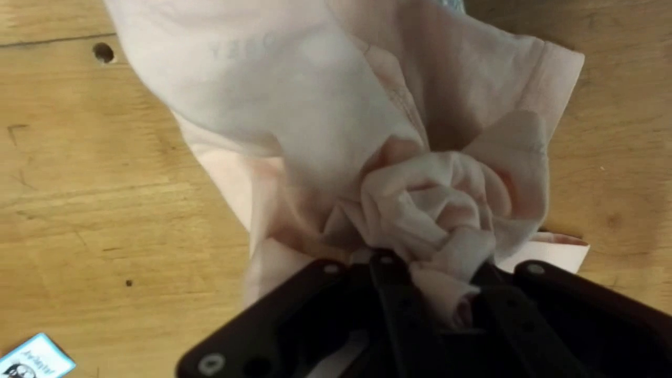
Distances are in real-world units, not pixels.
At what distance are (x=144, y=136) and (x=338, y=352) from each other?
0.510ft

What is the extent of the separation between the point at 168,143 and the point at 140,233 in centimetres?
6.0

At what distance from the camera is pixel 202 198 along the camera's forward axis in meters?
0.22

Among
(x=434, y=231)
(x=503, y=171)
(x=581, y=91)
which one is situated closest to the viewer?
(x=434, y=231)

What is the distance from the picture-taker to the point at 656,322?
9.6 cm

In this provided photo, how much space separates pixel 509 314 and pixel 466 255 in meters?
0.03

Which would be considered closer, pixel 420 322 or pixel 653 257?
pixel 420 322

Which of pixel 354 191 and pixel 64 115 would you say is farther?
pixel 64 115

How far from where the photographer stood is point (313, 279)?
0.378 ft

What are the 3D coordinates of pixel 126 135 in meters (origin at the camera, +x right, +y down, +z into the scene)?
(-0.112, -0.030, 0.205)

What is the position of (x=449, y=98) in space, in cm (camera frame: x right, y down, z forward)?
(5.3, -4.4, 18.4)

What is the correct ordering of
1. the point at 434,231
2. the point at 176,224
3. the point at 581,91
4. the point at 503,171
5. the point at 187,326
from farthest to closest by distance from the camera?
1. the point at 187,326
2. the point at 176,224
3. the point at 581,91
4. the point at 503,171
5. the point at 434,231

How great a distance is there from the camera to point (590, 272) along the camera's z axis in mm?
228

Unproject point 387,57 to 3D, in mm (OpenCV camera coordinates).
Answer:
(23, -61, 176)

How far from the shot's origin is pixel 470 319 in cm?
10.5

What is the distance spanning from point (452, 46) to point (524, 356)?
0.14 metres

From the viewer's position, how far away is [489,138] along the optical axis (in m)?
0.16

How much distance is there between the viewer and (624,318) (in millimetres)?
97

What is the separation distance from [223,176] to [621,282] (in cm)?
23.8

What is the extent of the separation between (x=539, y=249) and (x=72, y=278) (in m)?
0.28

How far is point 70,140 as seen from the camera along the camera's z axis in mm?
206

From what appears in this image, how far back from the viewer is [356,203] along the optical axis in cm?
15.5
